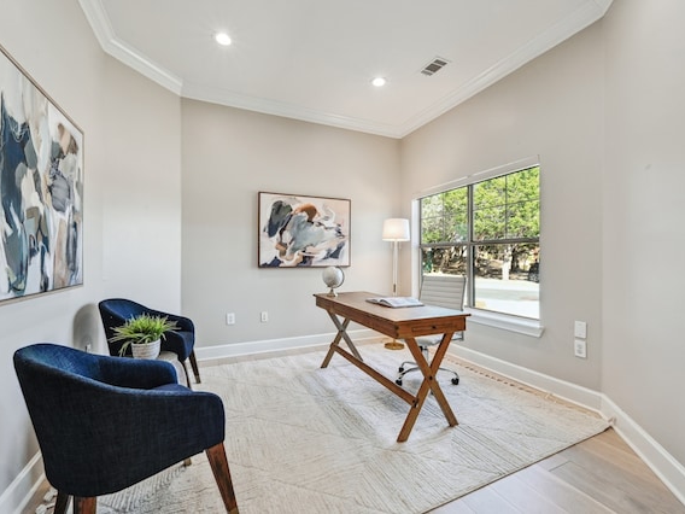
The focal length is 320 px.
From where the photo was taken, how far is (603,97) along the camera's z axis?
2295mm

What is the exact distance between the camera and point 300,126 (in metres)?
3.96

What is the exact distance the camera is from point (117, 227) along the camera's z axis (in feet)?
8.88

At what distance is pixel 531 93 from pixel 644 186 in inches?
53.9

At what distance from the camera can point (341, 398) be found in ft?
8.37

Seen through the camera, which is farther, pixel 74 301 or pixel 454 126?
pixel 454 126

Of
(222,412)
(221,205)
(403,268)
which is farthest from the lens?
(403,268)

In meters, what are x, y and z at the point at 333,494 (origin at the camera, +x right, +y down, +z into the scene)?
(-0.04, 1.14, 1.54)

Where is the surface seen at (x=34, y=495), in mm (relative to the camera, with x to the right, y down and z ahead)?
(-1474, 1140, 1530)

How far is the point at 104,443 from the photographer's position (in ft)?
3.59

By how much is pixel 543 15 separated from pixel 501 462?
120 inches

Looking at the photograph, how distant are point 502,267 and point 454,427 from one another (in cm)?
172

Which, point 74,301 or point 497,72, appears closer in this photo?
point 74,301

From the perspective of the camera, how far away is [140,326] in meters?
2.13

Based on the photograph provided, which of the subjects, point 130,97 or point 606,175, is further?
point 130,97

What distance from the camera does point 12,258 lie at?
1.35 metres

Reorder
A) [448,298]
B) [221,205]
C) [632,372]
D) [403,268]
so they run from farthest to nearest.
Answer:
[403,268] > [221,205] > [448,298] > [632,372]

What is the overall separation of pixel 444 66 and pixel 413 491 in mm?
3357

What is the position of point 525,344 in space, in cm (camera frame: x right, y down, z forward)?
(164, 79, 286)

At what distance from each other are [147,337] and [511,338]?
3008 millimetres

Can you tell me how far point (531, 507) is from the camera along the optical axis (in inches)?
57.7

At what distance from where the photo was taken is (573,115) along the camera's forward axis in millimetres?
2492

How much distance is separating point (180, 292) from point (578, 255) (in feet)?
12.0
